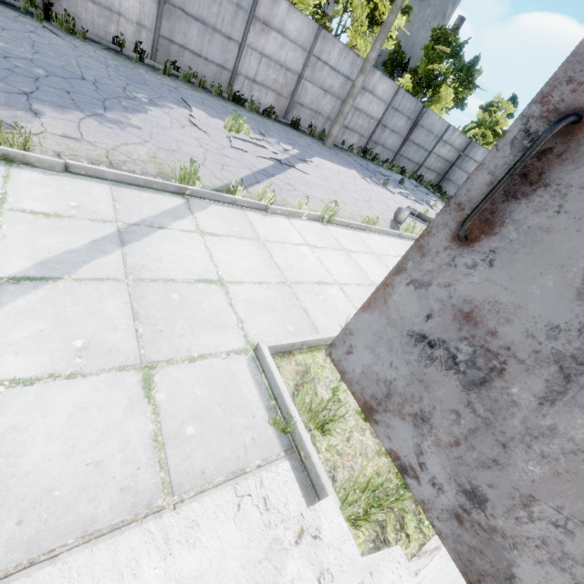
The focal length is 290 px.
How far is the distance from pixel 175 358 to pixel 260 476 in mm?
1212

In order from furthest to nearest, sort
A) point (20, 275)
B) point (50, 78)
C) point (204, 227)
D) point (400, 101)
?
point (400, 101), point (50, 78), point (204, 227), point (20, 275)

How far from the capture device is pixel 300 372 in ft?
9.95

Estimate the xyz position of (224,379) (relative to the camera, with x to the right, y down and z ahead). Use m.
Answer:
(-0.60, 0.77, 2.59)

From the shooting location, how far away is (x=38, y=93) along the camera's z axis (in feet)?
16.4

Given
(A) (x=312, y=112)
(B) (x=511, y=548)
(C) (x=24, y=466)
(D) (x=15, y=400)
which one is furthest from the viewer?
(A) (x=312, y=112)

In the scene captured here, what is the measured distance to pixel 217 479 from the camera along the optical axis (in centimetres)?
201

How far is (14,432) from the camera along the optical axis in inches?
67.9

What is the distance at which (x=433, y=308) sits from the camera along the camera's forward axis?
1.13 meters

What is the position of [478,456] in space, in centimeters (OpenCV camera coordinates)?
(65, 57, 101)

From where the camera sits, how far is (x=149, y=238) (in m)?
3.52

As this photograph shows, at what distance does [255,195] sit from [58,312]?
14.1 feet

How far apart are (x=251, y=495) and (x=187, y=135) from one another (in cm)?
725

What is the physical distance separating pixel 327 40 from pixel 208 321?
14639 millimetres

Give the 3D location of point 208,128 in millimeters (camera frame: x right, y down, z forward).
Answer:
(-2201, -4319, 7699)

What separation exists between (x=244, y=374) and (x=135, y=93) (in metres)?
8.07

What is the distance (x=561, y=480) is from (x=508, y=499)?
0.18 metres

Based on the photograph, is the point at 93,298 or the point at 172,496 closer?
the point at 172,496

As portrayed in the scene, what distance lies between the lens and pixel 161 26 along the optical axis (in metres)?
9.88

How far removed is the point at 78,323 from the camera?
2375mm

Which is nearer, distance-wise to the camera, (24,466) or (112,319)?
(24,466)

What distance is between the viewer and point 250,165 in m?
7.14

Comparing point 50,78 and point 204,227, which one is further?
point 50,78
